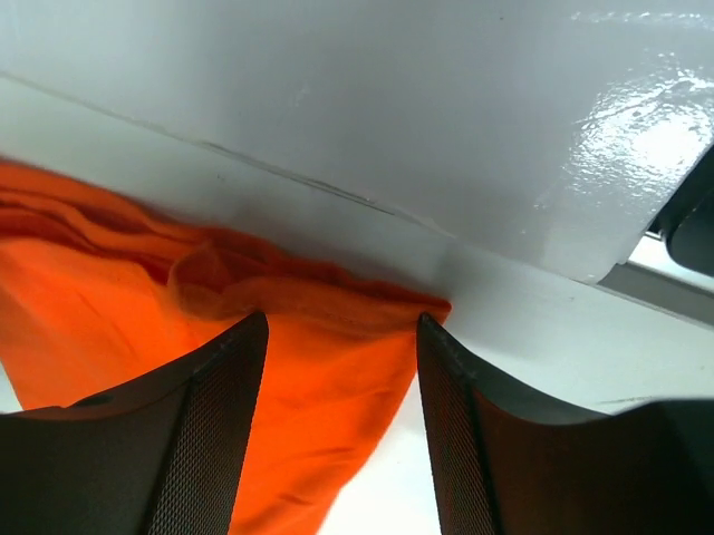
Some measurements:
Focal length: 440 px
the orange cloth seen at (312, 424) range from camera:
19.1 centimeters.
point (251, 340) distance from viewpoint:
12.8 centimeters.
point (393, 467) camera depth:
21.8 centimeters.
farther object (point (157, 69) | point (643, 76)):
Point (157, 69).
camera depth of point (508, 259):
12.7 centimeters.
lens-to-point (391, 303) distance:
14.5 centimeters.
